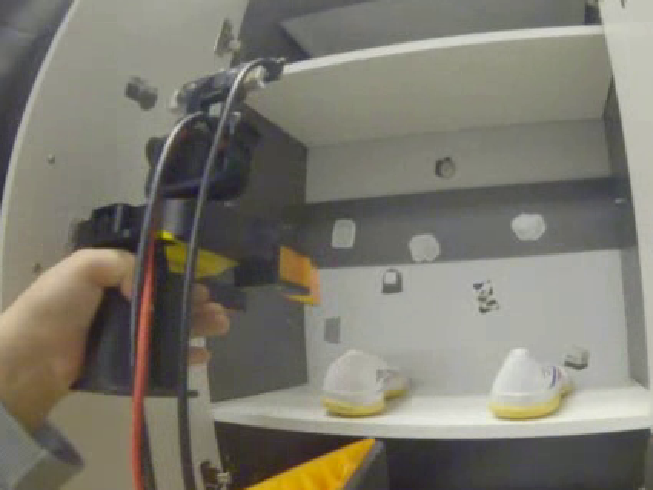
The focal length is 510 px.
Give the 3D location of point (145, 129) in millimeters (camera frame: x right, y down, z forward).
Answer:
(-193, -125, 467)

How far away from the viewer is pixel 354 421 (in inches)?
17.53

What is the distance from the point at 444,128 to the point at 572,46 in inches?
11.17

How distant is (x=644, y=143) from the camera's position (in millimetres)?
305

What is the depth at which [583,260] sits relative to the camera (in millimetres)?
601

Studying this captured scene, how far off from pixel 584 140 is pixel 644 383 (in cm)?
40.6

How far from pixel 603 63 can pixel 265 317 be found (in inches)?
22.86

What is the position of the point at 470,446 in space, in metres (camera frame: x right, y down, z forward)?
(0.177, 0.314, 0.600)

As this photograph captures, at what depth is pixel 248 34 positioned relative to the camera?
2.089ft

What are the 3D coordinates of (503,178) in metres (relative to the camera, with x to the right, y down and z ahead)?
(0.254, -0.111, 0.675)

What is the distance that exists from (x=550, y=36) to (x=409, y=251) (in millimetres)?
399

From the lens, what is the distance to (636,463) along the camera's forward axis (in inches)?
19.29

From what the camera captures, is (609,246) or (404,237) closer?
(609,246)

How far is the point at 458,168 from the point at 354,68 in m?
0.249

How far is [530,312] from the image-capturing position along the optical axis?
0.624 metres

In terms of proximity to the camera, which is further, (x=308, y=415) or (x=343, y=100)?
(x=343, y=100)

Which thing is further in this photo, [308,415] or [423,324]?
[423,324]

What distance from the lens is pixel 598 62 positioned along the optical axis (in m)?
0.479

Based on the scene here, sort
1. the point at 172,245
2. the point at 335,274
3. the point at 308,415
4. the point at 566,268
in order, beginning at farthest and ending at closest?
the point at 335,274
the point at 566,268
the point at 308,415
the point at 172,245

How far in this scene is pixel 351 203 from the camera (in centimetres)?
78.1

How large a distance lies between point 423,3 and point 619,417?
649 millimetres

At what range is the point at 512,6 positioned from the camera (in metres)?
0.600

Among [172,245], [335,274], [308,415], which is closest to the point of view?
[172,245]
